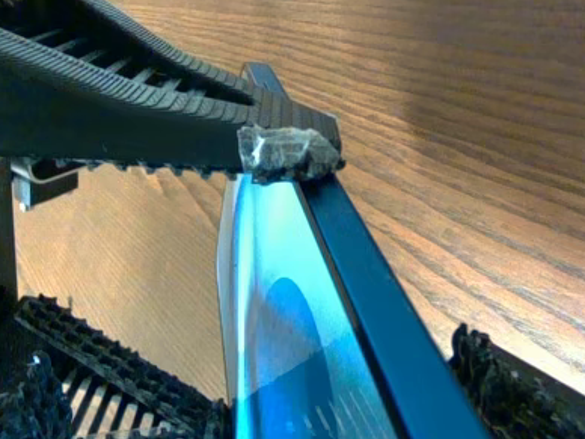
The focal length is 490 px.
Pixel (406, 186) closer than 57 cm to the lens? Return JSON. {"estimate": true}
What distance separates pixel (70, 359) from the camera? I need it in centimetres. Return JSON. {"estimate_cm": 12.7}
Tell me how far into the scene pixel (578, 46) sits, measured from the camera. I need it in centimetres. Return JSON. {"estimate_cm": 19.1}
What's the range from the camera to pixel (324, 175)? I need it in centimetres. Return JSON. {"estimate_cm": 7.8}
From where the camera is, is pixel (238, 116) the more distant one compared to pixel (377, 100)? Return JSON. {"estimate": false}
